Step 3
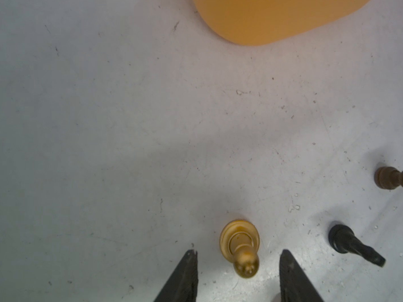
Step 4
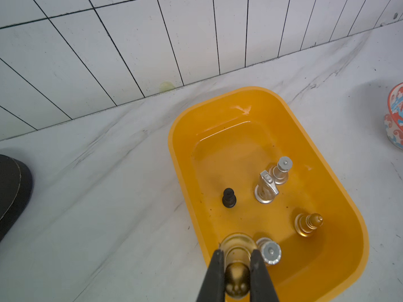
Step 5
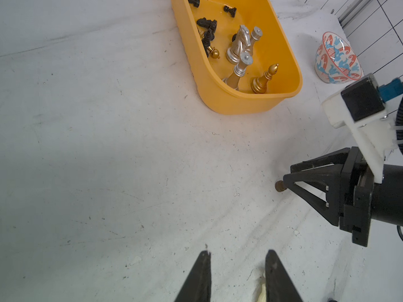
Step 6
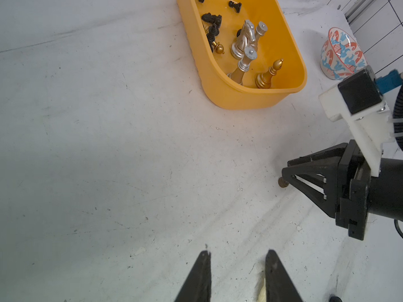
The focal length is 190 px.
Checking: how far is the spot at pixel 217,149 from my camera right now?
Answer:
25.5 cm
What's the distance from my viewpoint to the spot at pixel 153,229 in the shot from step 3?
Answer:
12.7 cm
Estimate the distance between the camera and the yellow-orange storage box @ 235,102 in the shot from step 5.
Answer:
24.1 cm
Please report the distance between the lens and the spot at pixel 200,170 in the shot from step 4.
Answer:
28.3 cm
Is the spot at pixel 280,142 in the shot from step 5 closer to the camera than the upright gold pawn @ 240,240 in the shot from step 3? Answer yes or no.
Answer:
no
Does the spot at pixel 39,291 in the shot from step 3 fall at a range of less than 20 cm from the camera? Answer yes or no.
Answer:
yes
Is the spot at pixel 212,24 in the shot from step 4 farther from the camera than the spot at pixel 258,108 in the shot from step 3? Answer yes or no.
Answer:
yes
